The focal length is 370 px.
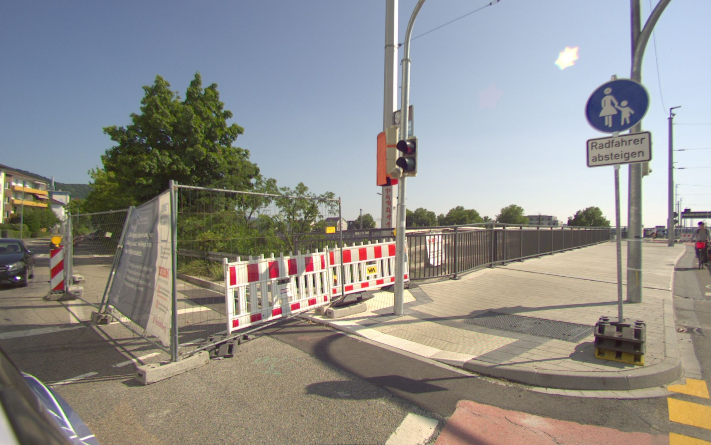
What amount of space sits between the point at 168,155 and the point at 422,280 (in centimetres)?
1607

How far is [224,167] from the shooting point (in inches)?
836

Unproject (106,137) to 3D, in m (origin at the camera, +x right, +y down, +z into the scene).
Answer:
(-13.11, -4.37, 19.87)

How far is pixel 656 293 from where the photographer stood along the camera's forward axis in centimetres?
730

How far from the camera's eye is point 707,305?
7.25 m

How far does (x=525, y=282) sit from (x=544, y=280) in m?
0.64

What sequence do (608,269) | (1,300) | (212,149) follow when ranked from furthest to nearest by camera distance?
(212,149) → (608,269) → (1,300)

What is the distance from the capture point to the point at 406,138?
20.2ft

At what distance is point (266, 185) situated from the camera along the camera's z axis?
20811 mm

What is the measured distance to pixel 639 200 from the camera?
6696 mm

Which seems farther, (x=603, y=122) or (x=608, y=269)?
(x=608, y=269)

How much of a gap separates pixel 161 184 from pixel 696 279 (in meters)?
23.1

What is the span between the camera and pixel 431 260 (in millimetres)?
8597

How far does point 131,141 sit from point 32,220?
231 ft

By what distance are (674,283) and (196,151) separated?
19718 millimetres

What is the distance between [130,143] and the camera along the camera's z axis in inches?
811

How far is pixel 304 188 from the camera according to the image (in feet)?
55.1

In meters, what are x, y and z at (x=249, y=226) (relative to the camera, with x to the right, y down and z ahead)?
(-5.34, 0.26, 19.68)

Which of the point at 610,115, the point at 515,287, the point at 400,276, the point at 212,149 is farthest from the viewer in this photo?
the point at 212,149

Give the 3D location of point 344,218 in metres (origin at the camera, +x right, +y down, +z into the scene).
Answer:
(-0.11, -0.06, 6.95)

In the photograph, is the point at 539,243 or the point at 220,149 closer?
the point at 539,243

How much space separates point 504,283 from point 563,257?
355 inches

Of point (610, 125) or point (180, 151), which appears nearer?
point (610, 125)
